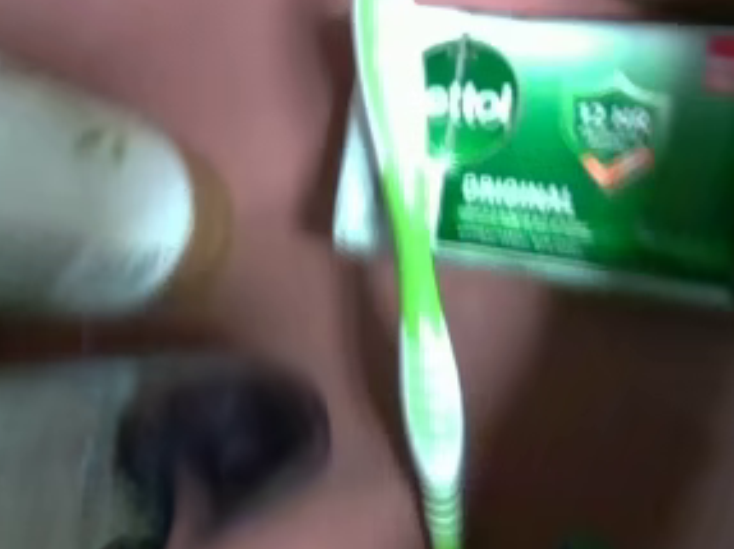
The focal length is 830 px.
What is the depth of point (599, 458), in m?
0.20
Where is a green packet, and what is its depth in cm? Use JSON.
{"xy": [597, 116], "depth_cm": 17.1}
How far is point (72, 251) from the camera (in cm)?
15.9
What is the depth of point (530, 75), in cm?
17.4
